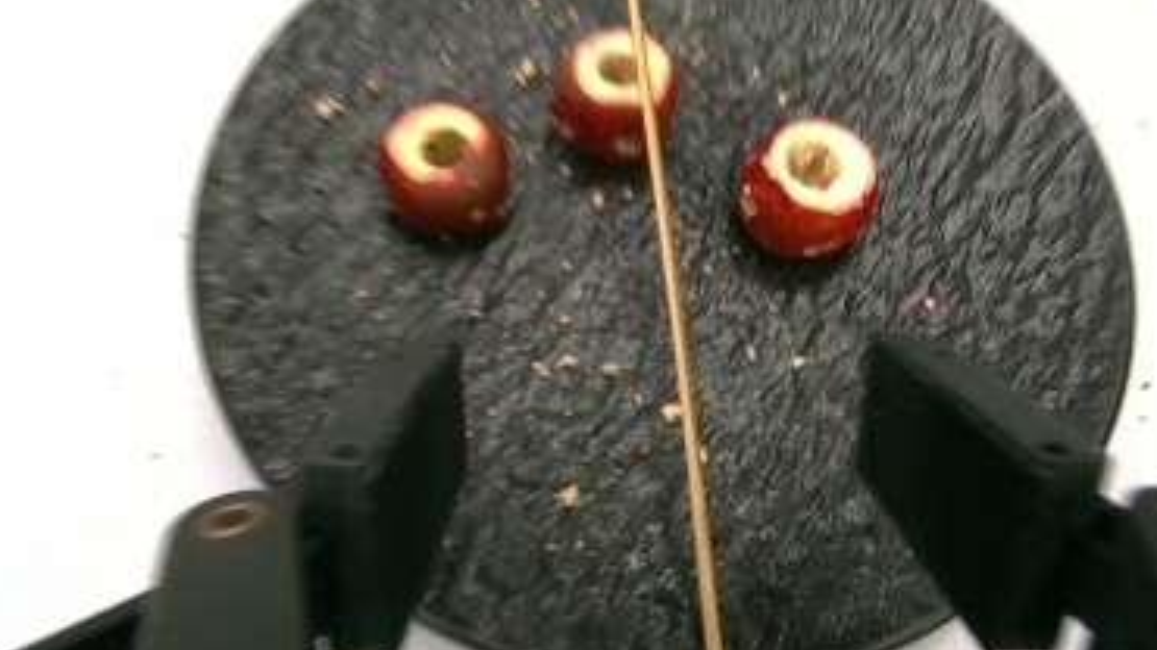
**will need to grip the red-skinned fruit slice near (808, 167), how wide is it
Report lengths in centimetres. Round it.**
3 cm.

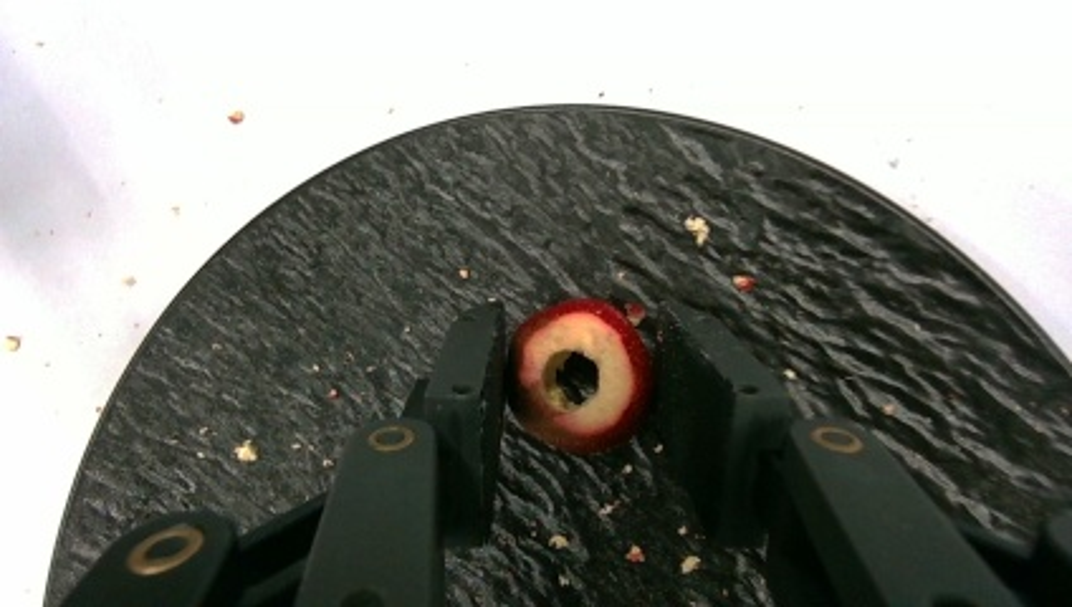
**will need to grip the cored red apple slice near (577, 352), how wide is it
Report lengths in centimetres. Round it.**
2 cm.

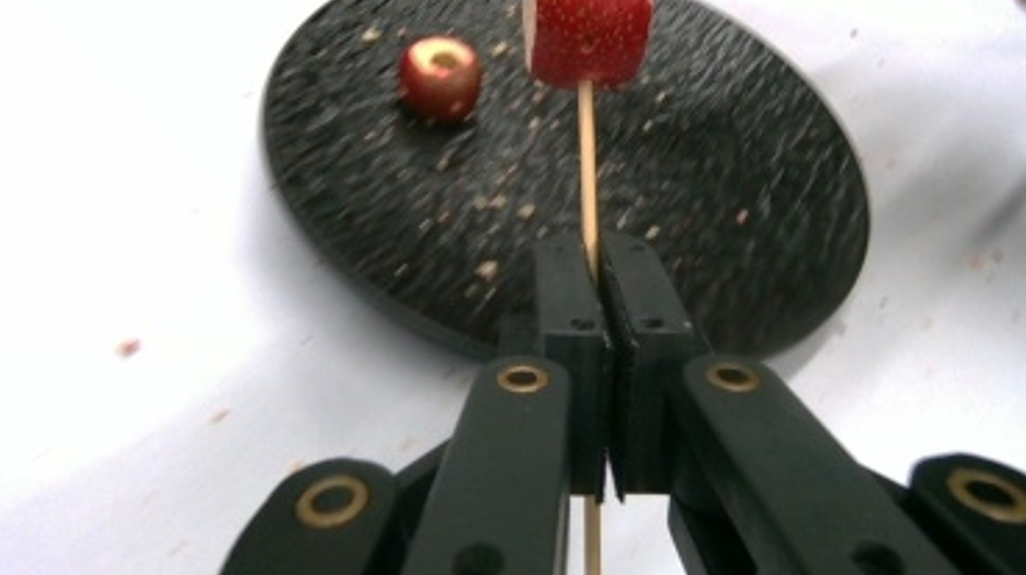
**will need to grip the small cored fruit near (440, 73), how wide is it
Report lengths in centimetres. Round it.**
3 cm.

